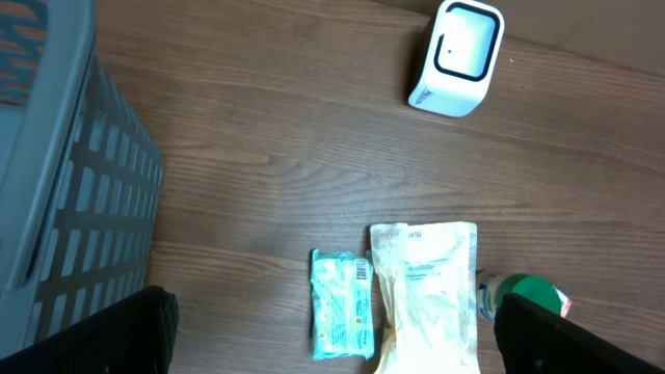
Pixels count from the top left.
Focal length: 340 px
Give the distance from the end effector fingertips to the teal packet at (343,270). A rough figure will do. 0.31 m
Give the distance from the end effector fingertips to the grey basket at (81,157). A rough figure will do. 0.17 m
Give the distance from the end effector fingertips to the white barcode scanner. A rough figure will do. 0.42 m
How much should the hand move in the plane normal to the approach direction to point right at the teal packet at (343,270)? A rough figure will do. 0.01 m right / 0.19 m down
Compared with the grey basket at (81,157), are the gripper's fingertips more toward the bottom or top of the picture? bottom
